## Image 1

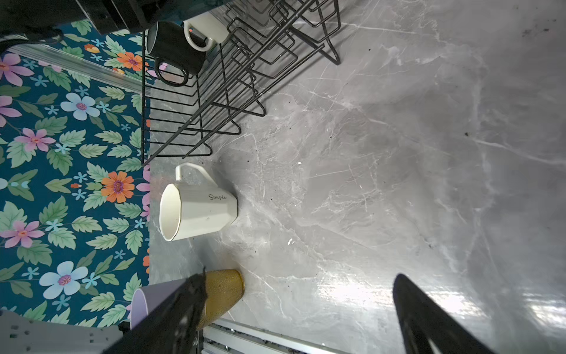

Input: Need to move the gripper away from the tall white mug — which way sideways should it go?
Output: Right.
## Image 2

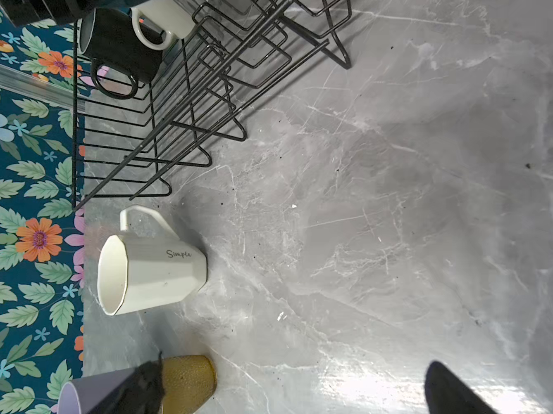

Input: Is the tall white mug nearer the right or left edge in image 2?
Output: Left.
